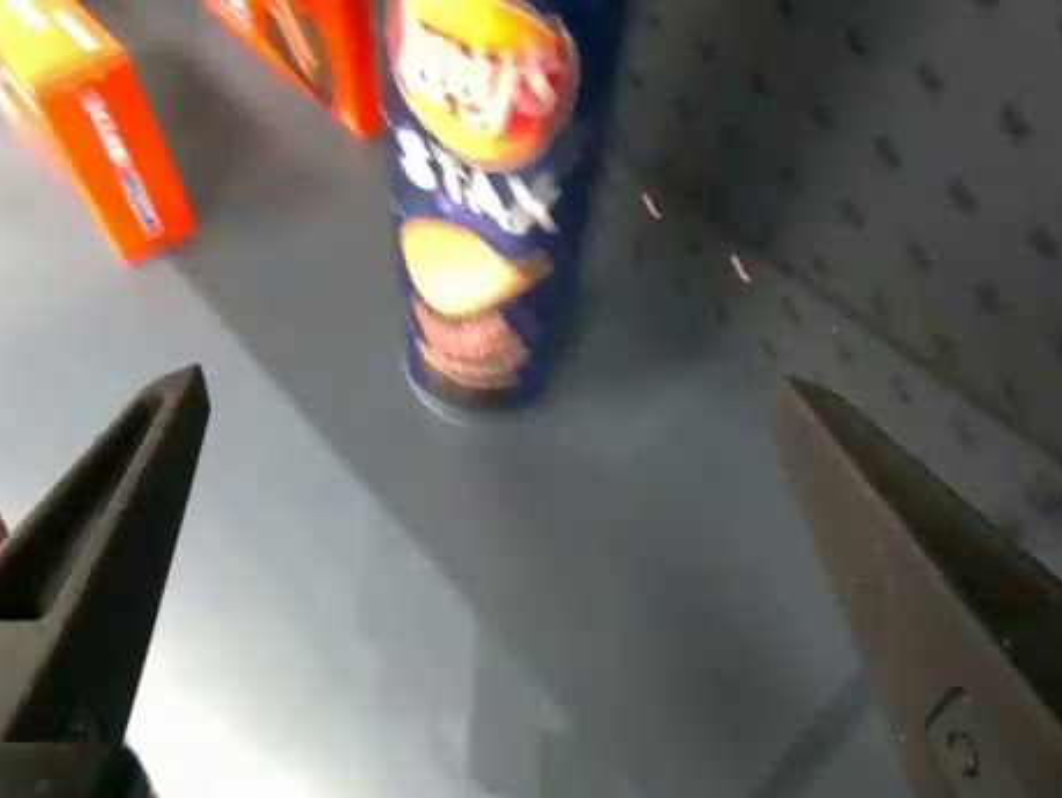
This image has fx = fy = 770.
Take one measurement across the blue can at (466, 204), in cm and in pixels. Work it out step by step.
True size ≈ 6.2 cm
Edge pixels: (395, 204), (587, 204)
Apparent size = 587 − 395 = 192 px
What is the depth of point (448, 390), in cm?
33.1
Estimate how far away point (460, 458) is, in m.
0.330
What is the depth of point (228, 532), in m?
0.314
